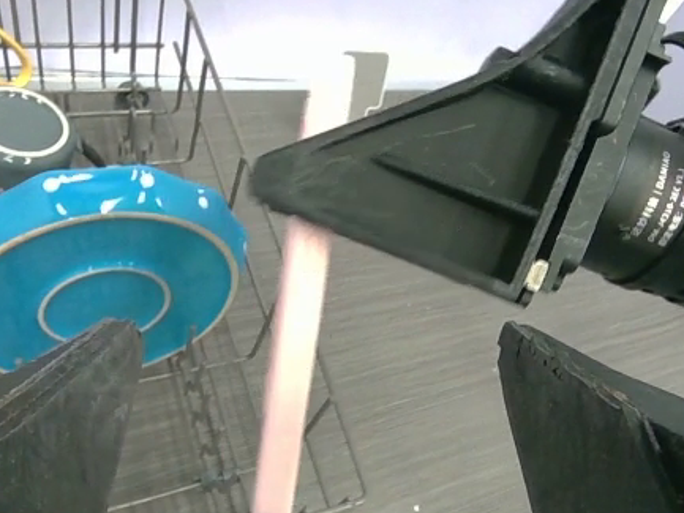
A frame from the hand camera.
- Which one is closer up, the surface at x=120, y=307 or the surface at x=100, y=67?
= surface at x=120, y=307
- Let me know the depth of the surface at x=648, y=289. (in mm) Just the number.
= 219
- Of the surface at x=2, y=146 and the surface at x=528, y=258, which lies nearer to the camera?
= surface at x=528, y=258
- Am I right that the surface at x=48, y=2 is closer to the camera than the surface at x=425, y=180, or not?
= Nope.
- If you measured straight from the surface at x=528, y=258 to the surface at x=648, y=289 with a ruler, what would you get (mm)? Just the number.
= 80
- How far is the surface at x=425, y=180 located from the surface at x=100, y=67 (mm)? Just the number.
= 556
